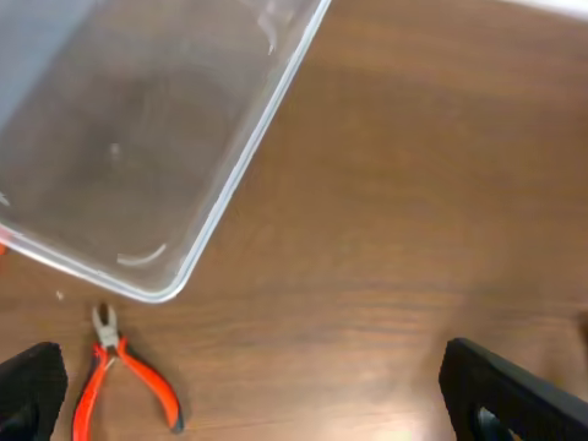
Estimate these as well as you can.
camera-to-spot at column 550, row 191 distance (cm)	50.3
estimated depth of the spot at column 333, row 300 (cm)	36.8
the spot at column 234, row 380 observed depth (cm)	32.0
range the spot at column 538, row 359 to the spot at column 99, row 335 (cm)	43.8
